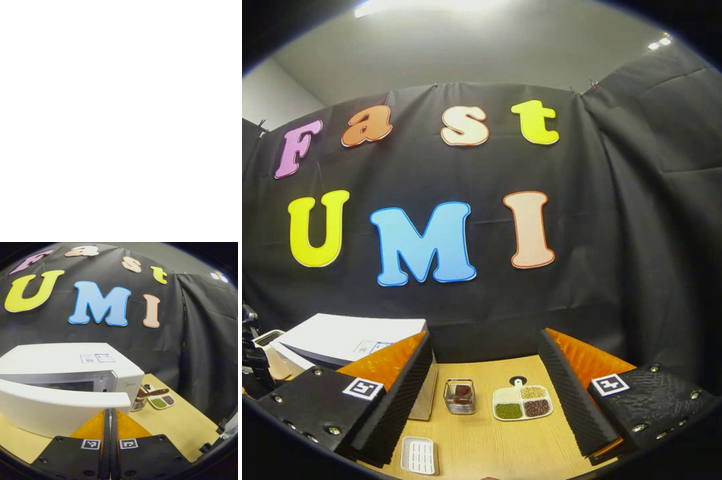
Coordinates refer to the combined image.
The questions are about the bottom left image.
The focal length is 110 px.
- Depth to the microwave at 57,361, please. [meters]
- 0.228 meters.
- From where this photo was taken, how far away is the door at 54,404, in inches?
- 4.3 inches.
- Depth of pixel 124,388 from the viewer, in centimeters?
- 24.4 centimeters.
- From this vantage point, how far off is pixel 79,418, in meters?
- 0.130 meters.
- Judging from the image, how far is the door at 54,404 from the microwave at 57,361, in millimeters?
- 151 millimeters.
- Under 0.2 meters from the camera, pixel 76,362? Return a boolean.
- False
